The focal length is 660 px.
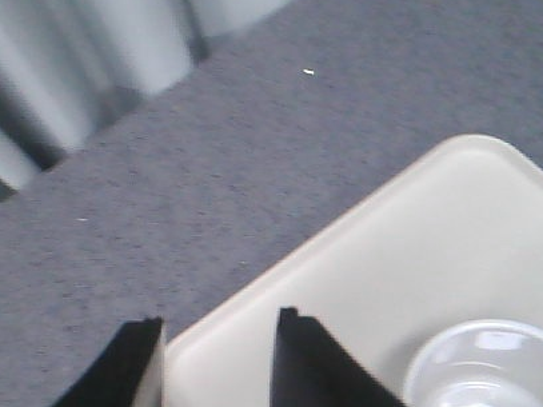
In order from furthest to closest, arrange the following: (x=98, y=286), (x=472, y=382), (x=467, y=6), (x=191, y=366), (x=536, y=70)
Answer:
1. (x=467, y=6)
2. (x=536, y=70)
3. (x=98, y=286)
4. (x=191, y=366)
5. (x=472, y=382)

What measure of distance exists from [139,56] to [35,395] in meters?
0.267

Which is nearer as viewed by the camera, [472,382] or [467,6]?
[472,382]

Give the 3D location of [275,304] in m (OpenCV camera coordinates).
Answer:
(0.003, 0.069, 0.446)

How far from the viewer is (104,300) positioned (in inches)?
18.46

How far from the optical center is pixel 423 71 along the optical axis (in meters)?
0.523

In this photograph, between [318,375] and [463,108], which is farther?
[463,108]

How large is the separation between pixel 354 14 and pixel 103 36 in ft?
0.682

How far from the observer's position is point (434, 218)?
45.8 cm

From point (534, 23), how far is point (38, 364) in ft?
1.473

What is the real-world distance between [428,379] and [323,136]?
0.647 ft

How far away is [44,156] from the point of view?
54.7 cm

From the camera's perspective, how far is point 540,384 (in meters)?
0.362

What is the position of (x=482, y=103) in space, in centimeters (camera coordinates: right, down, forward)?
(15.3, -7.3, 50.1)

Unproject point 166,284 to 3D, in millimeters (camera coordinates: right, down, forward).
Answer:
(-76, 59, 468)

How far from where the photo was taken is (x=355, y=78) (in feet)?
1.736

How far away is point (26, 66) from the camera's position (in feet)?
1.504

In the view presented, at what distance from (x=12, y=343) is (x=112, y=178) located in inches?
5.78

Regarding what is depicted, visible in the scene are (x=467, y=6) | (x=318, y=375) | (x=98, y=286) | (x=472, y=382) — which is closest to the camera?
(x=318, y=375)

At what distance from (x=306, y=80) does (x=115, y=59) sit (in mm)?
155

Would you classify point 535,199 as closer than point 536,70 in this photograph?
Yes

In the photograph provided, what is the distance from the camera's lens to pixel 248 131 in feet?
1.707

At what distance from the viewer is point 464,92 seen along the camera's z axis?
0.508m
